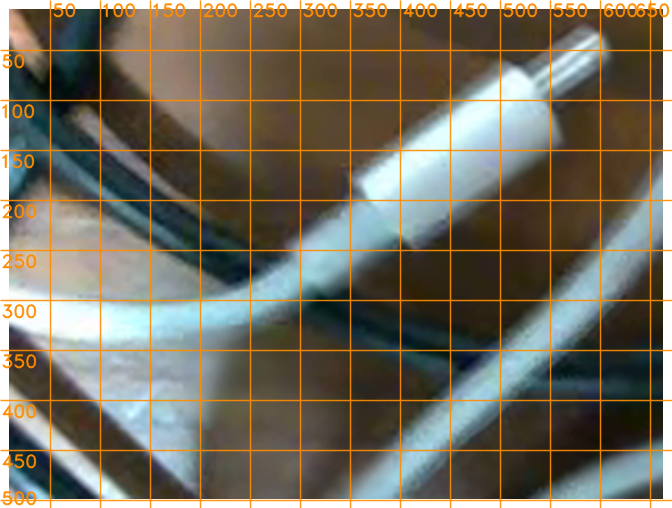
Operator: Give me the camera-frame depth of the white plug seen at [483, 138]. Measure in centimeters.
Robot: 9.7
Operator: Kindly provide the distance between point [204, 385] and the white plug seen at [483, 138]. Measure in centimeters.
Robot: 3.7
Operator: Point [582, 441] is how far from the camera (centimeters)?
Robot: 10.1
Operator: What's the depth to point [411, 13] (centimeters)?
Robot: 10.0
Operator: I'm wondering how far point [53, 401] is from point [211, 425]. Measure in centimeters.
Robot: 1.6
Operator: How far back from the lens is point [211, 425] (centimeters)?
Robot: 10.9
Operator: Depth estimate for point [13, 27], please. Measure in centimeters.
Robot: 10.9
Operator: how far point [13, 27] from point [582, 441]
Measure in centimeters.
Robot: 6.8
